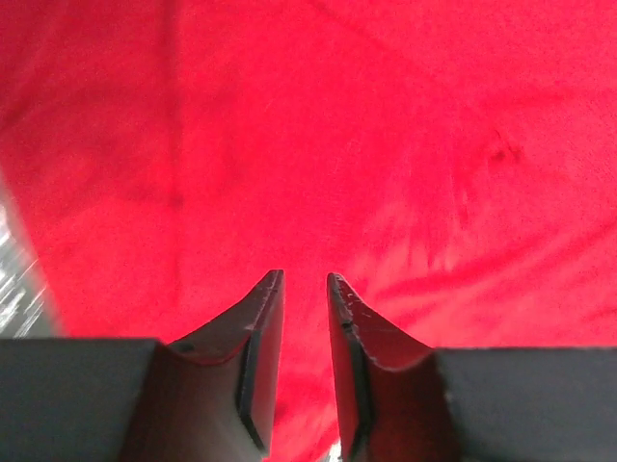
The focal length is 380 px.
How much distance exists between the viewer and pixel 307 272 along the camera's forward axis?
0.238 m

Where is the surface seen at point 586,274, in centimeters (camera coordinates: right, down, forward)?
(25.5, 3.7, 34.3)

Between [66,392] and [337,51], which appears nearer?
[66,392]

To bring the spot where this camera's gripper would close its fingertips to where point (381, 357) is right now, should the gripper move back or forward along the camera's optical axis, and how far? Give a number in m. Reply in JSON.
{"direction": "back", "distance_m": 0.080}

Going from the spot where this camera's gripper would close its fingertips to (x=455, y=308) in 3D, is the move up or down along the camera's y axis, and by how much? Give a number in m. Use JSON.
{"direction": "down", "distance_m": 0.040}

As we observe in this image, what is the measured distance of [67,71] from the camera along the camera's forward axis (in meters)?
0.160

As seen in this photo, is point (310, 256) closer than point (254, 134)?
No

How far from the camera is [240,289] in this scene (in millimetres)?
227

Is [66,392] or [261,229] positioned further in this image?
[261,229]

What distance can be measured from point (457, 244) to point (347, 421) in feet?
0.701

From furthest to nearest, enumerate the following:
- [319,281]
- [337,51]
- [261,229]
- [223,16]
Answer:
[319,281] > [261,229] > [337,51] > [223,16]

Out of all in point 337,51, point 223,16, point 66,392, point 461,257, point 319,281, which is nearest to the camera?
point 66,392

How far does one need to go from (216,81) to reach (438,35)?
0.121 metres

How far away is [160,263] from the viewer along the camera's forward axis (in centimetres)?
20.3

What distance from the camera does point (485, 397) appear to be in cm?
3.1

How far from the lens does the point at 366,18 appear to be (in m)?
0.186

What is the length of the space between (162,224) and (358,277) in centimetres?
12.8

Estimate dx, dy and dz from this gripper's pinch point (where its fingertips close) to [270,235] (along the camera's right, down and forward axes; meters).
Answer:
(-0.021, -0.019, 0.069)

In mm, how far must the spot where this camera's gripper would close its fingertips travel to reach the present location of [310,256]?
84

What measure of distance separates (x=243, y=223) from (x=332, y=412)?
187 mm

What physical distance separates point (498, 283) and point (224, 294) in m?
0.222

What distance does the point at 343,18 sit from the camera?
0.183 meters

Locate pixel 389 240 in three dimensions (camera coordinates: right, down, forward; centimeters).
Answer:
(5.2, 0.4, 24.7)

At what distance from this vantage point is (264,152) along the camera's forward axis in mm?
197

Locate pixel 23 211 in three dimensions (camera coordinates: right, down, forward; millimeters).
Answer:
(-135, -11, 175)

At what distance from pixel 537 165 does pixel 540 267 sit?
9.9 cm

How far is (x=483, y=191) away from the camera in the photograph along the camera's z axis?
0.257 metres
